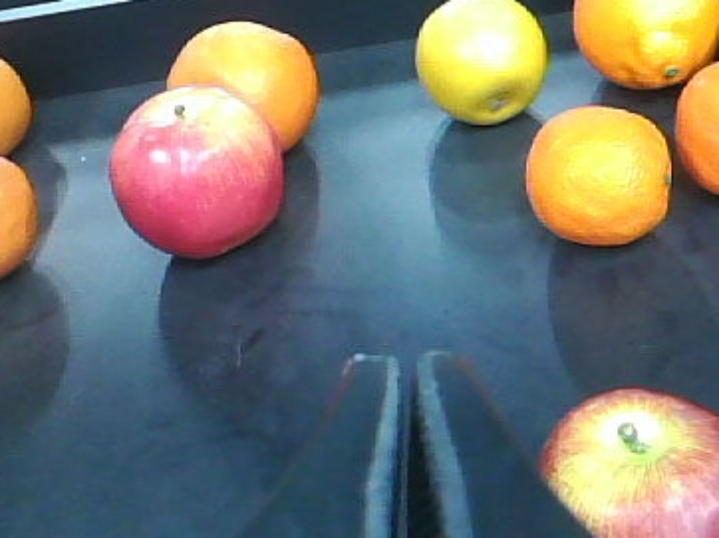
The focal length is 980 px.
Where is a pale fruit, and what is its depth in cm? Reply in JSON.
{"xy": [479, 44], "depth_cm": 60.0}
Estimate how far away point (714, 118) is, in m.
0.506
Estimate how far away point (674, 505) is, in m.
0.296
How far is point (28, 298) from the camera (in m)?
0.563
